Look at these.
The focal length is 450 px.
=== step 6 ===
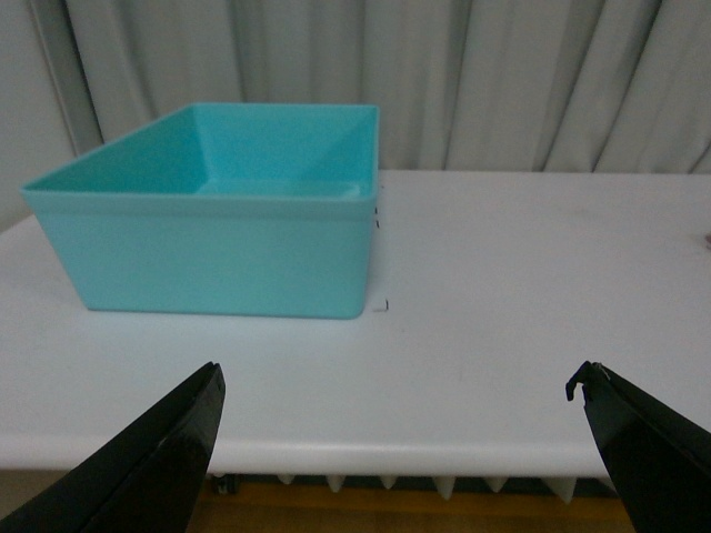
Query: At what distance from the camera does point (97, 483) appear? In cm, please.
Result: 6.4 centimetres.
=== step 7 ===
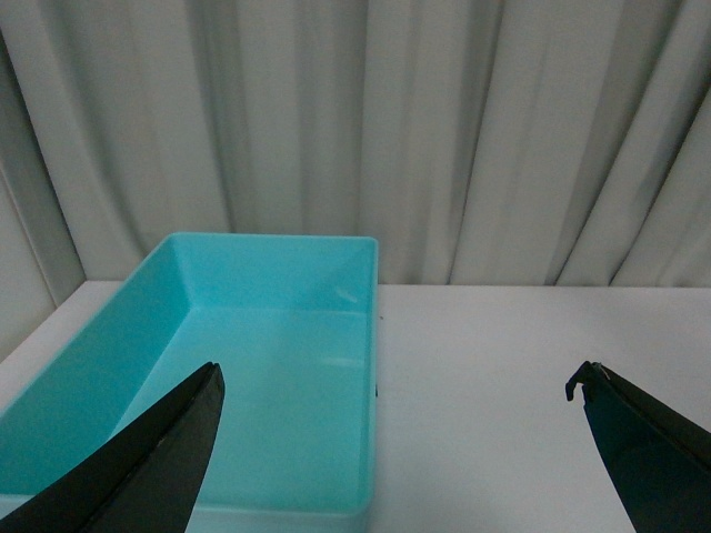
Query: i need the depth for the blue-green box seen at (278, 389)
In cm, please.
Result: 43.7 centimetres.
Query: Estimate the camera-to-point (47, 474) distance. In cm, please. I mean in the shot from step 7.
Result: 31.6 centimetres.
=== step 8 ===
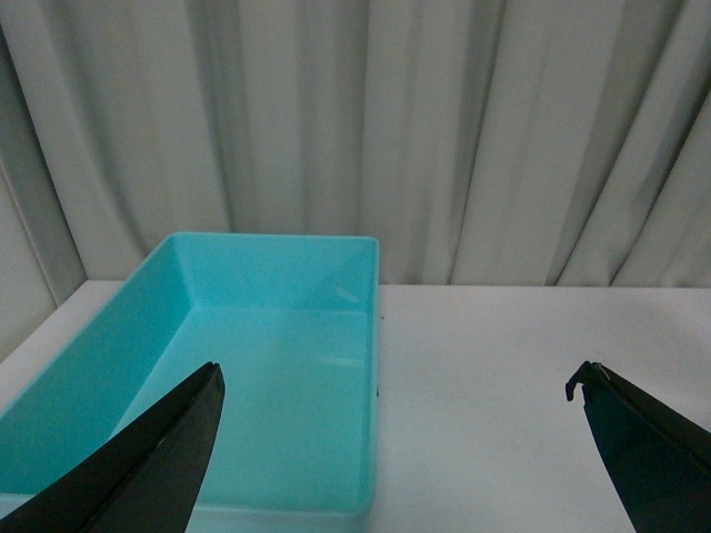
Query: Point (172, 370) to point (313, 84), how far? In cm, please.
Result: 33.2 centimetres.
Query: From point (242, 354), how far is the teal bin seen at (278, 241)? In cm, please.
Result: 13.1 centimetres.
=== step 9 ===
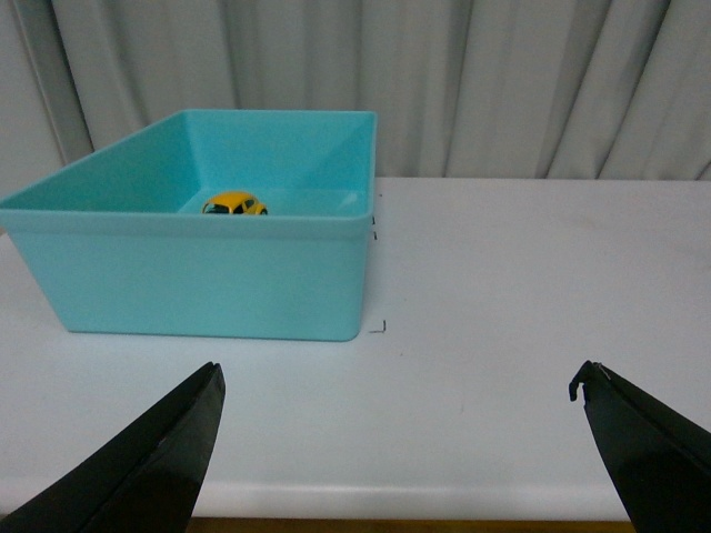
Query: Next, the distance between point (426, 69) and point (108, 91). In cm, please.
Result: 40.1 centimetres.
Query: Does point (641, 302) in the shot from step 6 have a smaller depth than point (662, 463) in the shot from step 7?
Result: Nope.
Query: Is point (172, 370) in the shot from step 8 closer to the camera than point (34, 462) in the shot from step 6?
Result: Nope.
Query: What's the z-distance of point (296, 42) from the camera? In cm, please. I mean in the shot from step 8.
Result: 43.5 centimetres.
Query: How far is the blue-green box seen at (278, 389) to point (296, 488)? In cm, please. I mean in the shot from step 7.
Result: 10.8 centimetres.
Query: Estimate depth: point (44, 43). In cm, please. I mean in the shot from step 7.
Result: 43.0 centimetres.
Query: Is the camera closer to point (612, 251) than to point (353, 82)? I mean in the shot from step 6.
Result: Yep.
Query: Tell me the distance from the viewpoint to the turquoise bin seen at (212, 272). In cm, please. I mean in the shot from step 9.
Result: 30.2 centimetres.
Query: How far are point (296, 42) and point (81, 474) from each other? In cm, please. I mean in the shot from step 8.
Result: 45.1 centimetres.
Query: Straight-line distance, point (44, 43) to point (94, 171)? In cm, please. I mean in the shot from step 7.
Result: 13.1 centimetres.
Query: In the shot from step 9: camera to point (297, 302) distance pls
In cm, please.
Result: 31.6 centimetres.
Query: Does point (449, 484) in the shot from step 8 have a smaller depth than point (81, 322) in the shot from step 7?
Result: Yep.
